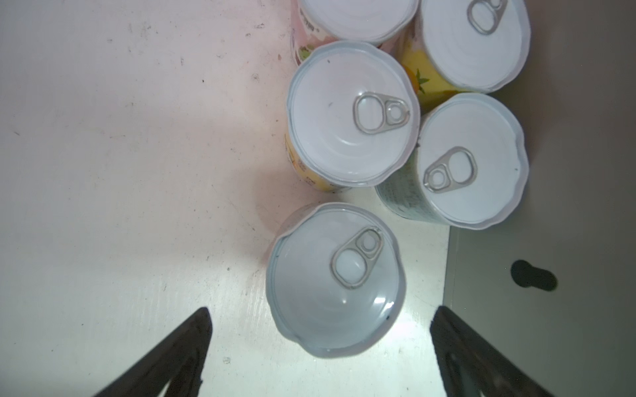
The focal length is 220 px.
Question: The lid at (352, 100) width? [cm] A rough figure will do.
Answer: 7 cm

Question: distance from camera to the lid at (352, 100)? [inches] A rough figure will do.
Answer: 5 in

